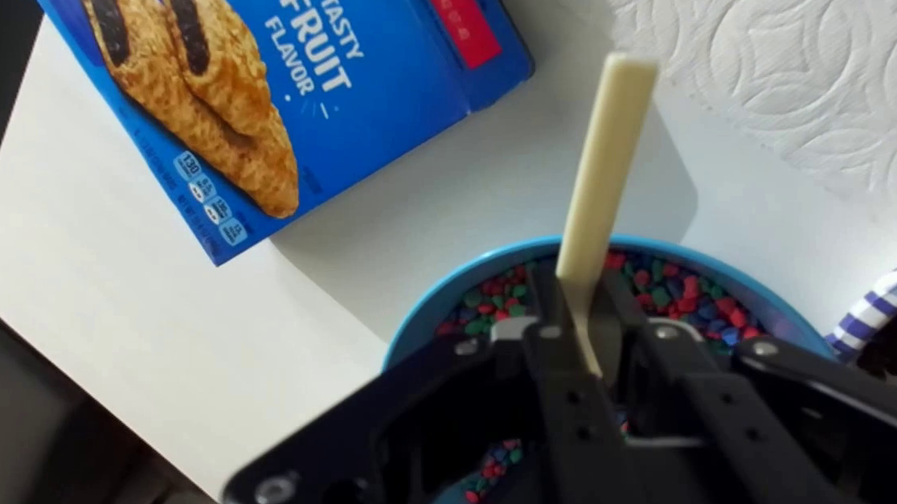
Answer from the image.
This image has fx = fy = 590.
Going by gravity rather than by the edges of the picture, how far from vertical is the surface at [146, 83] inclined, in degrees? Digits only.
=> 89
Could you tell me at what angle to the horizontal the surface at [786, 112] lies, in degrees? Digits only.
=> 1
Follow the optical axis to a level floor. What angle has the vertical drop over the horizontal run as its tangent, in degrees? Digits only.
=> 63
